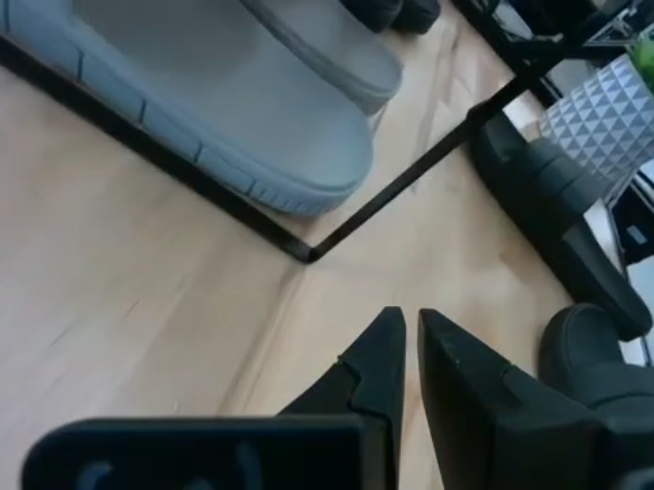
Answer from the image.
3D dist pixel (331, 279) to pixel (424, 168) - 6.6 cm.
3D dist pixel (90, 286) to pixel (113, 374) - 2.8 cm.
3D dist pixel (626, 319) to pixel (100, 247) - 37.5 cm.
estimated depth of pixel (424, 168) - 16.2 cm.
